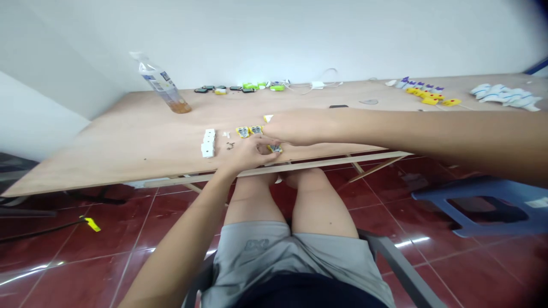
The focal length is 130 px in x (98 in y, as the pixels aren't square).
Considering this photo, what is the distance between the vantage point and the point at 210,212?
25.3 centimetres

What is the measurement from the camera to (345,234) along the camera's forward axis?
376mm

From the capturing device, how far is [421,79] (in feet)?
2.196

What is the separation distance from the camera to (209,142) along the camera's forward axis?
373 mm

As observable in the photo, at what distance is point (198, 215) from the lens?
0.796 ft

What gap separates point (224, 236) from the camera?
38.5 cm

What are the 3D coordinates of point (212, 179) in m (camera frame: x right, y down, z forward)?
(-0.132, 0.071, 0.264)

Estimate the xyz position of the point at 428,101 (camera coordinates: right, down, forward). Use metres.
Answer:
(0.640, -0.290, 0.574)

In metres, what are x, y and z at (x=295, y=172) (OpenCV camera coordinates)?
(0.079, 0.136, 0.669)

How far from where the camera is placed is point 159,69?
36.5cm

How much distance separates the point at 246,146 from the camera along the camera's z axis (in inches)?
11.60

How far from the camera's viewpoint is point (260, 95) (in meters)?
0.601

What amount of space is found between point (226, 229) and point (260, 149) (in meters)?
0.341

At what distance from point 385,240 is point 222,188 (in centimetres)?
46.0
